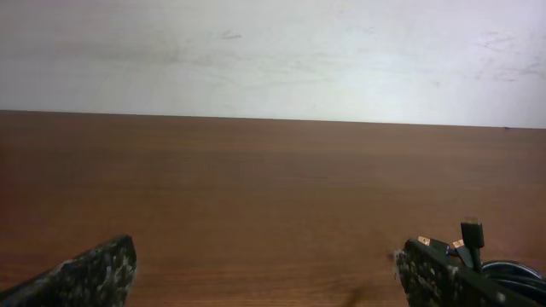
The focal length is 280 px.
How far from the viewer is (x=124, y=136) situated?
0.519m

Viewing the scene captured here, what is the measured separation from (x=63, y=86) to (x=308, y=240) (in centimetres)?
59.9

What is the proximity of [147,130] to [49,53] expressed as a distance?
24.9 centimetres

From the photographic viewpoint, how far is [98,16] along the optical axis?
51.8cm

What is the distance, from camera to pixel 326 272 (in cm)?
28.8

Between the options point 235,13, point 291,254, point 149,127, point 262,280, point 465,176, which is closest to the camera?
point 262,280

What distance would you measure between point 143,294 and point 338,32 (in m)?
0.534

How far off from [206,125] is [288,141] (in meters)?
0.179

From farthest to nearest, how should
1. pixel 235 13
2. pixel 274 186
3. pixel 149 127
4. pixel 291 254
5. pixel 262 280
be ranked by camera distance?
1. pixel 149 127
2. pixel 235 13
3. pixel 274 186
4. pixel 291 254
5. pixel 262 280

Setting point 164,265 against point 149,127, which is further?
point 149,127

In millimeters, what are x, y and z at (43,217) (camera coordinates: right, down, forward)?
(-277, 77, 329)

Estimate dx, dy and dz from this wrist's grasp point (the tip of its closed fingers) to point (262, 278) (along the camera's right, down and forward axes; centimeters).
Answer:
(-1.1, 9.2, 18.2)

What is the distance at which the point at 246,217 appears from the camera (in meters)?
0.352

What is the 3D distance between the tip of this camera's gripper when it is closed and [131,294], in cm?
22.7

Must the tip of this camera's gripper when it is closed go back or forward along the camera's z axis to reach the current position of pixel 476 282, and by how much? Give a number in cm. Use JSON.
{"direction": "back", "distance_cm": 3.0}

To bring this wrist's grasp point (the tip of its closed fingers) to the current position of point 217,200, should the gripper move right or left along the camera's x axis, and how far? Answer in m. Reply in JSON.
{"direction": "left", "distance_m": 0.076}

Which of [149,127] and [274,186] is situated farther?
[149,127]

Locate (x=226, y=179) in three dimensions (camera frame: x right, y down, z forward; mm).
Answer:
(-71, 39, 420)

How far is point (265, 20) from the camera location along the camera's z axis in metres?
0.532

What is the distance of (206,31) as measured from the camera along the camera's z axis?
0.538 meters

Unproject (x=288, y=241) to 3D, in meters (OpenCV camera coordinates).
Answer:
(0.017, 0.102, 0.320)

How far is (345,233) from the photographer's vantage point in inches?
13.31

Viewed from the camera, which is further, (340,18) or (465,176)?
(340,18)

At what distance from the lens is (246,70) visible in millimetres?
577

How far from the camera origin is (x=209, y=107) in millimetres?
613

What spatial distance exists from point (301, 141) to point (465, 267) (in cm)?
47.1

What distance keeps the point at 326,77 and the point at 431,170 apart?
0.274 m
